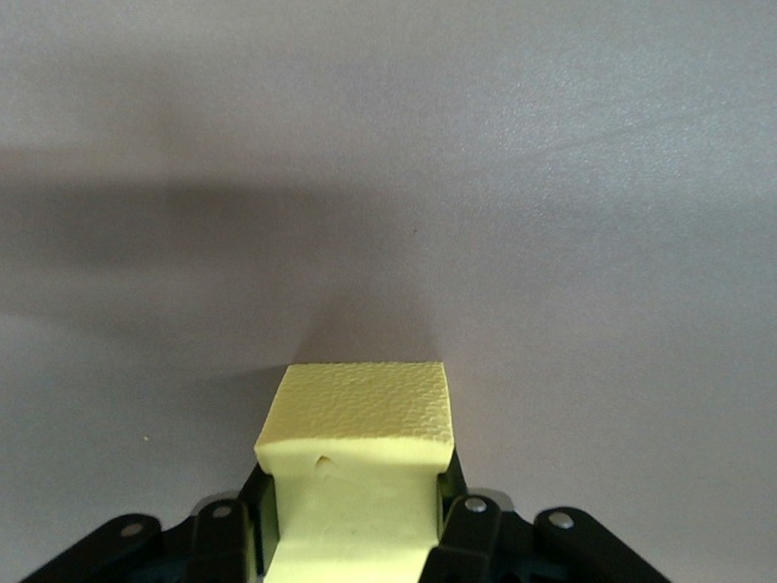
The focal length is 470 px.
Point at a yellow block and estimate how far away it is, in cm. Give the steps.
Pixel: (355, 446)
Edge pixels: (268, 473), (440, 473)
Size in the image = 440 − 268 = 172 px
Actual size ≈ 4.9 cm
Depth = focal length × actual size / size in the image = 470 × 4.9 / 172 = 13.4 cm
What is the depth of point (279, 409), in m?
0.14
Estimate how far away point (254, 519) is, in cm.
12.0
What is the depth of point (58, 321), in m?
0.18
